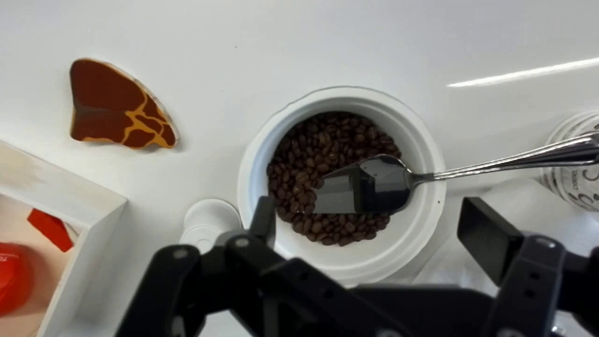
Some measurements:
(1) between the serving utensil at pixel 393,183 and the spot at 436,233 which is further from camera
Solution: spot at 436,233
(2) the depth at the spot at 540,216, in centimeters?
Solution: 32.0
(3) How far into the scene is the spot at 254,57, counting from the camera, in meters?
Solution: 0.279
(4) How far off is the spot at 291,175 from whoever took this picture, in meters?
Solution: 0.296
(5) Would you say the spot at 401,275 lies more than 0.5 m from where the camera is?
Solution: Nope.
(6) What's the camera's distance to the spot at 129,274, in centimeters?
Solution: 31.7
